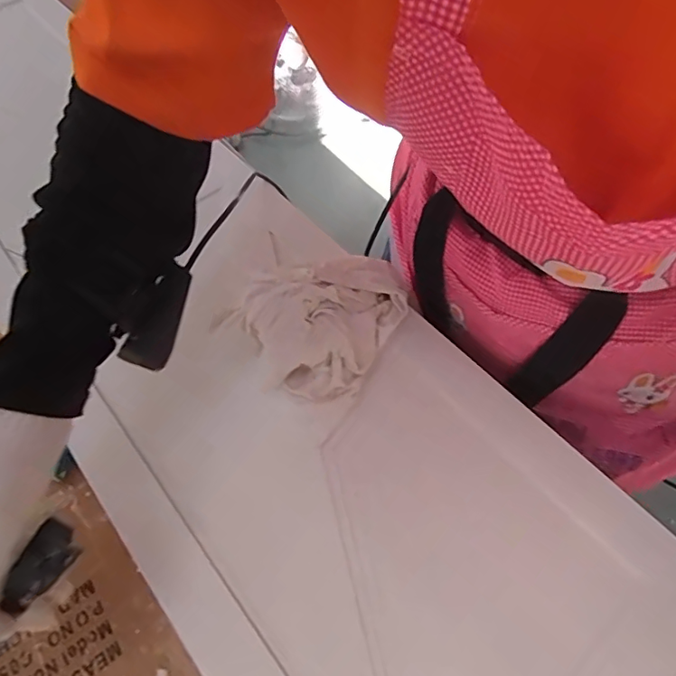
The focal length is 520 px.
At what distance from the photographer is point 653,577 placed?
1.167 feet

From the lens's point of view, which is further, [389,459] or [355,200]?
[355,200]

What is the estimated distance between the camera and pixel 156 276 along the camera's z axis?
1.101ft

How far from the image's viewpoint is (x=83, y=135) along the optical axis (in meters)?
0.306

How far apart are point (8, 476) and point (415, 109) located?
10.24 inches

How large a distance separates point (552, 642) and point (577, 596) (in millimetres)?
36

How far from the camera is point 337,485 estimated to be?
39.2 centimetres

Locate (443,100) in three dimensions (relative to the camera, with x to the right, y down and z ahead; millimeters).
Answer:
(41, -92, 200)

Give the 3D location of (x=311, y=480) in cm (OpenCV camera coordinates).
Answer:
(-2.0, 10.8, 39.2)

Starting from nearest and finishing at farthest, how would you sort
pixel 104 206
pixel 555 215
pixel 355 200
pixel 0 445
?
pixel 555 215 → pixel 0 445 → pixel 104 206 → pixel 355 200

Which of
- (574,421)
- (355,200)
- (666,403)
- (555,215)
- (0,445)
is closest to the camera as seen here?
(555,215)

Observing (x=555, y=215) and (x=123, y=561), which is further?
(x=123, y=561)

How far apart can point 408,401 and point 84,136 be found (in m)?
0.299

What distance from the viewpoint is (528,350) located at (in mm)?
402

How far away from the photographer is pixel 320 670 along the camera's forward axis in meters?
0.326

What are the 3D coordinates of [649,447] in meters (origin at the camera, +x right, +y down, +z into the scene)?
(0.293, 0.103, 0.486)

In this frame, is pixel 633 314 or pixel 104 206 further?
pixel 633 314

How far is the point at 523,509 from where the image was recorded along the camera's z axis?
15.69 inches

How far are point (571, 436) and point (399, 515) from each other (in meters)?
0.202

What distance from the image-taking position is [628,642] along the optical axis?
334mm

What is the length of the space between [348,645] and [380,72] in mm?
332

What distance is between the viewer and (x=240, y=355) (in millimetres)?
431

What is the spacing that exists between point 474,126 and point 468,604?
312 millimetres
